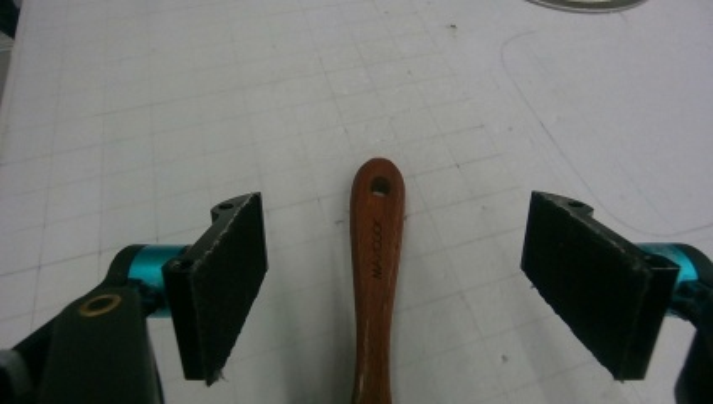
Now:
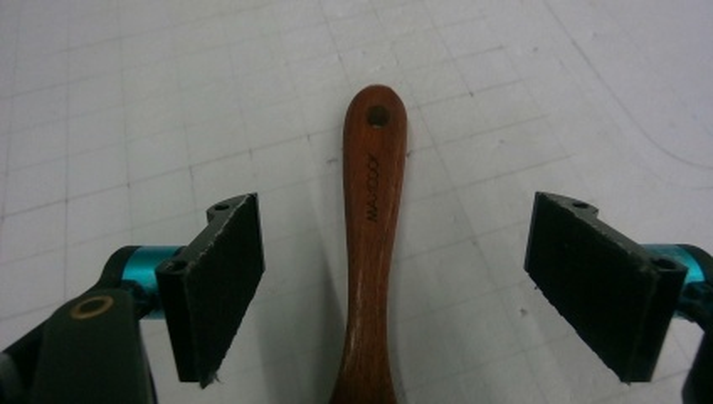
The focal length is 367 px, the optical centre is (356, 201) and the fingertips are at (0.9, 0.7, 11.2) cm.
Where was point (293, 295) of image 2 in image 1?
[306, 342]
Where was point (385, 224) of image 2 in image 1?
[388, 281]
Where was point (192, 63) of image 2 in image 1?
[216, 129]
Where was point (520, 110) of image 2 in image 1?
[498, 181]
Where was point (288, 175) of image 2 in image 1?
[301, 234]
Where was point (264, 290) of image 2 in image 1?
[280, 338]
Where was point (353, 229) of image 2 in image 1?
[361, 285]
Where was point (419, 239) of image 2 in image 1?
[415, 293]
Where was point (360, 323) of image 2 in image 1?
[368, 368]
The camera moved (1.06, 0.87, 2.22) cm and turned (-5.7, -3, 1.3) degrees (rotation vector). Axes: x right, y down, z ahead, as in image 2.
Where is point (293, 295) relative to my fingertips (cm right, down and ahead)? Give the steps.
Same point in image 1: (306, 342)
Lens distortion: small
Without the rotation = (306, 342) rotated by (5.7, 3, -1.3) degrees = (329, 302)
Parallax in x = 329 - 293 = 36 px
Pixels from centre = 329 - 356 = -27 px
Depth = (focal length × move right - pixels from centre × move ahead) / parallax = (367 × 1.06 - (-27) × 2.22) / 36 = (389.02 - (-59.94)) / 36 = 448.96 / 36 = 12.5 cm
Right of the camera = (x - centre x) × depth / focal length = (293 - 356) × 12.5 / 367 = -2.1 cm
Down from the camera = (y - centre y) × depth / focal length = (295 - 201) × 12.5 / 367 = 3.2 cm
From the fingertips = (right, down, depth) - fingertips = (-2.1, 3.2, 12.5) - (0.9, 0.7, 11.2) = (-3.0, 2.5, 1.3) cm
Between the fingers? no
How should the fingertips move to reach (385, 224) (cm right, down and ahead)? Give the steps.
Same point in image 1: (388, 281)
Lens distortion: small
Without the rotation = (388, 281) rotated by (5.7, 3, -1.3) degrees = (408, 243)
Parallax in x = 408 - 385 = 23 px
Pixels from centre = 408 - 356 = 52 px
Depth = (focal length × move right - pixels from centre × move ahead) / parallax = (367 × 1.06 - 52 × 2.22) / 23 = (389.02 - 115.44) / 23 = 273.58 / 23 = 11.9 cm
Right of the camera = (x - centre x) × depth / focal length = (385 - 356) × 11.9 / 367 = 0.9 cm
Down from the camera = (y - centre y) × depth / focal length = (224 - 201) × 11.9 / 367 = 0.7 cm
From the fingertips = (right, down, depth) - fingertips = (0.9, 0.7, 11.9) - (0.9, 0.7, 11.2) = (0.0, 0.0, 0.7) cm
Between the fingers? maybe
